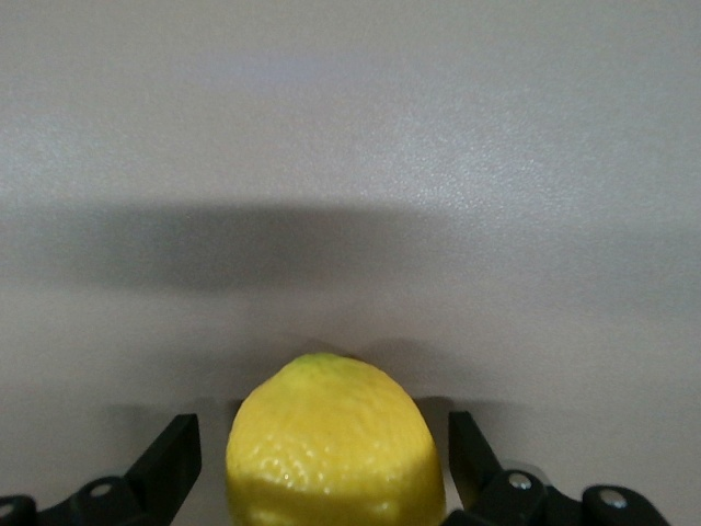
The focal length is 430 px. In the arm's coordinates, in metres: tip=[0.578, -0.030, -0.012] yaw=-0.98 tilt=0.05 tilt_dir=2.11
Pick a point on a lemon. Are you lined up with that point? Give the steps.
Lemon: at (334, 449)
Where the gripper would land: (325, 419)
Gap right in the image ≈ 0.008 m
Gap up in the image ≈ 0.019 m, ignoring height (the point only appears below the landing spot because of the viewpoint)
Image right, in the arm's axes = (cos(yaw), sin(yaw)) = (cos(-0.98), sin(-0.98)) = (0.557, -0.830)
Image up, in the arm's axes = (-sin(yaw), cos(yaw)) = (0.830, 0.557)
Move = gap right · image right + gap up · image up = 0.008 · (0.557, -0.830) + 0.019 · (0.830, 0.557) = (0.020, 0.004) m
Goal = tip + move = (0.578, -0.030) + (0.020, 0.004) = (0.598, -0.026) m
Length of the move = √(0.020² + 0.004²) = 0.02040 m
Lined up (within 0.02 m)? 0.02040 ≥ 0.02, so no
